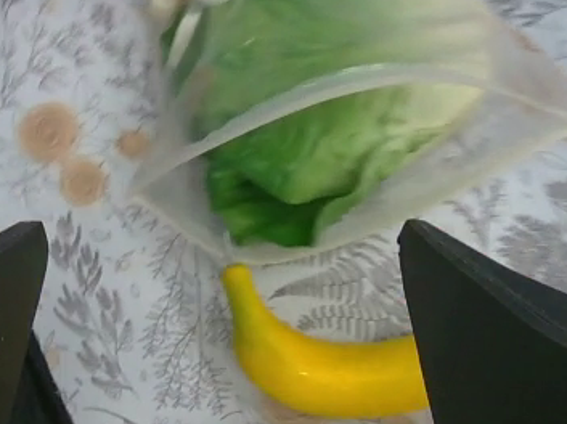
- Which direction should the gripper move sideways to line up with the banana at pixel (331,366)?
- Right.
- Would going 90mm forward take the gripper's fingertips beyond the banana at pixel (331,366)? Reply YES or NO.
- YES.
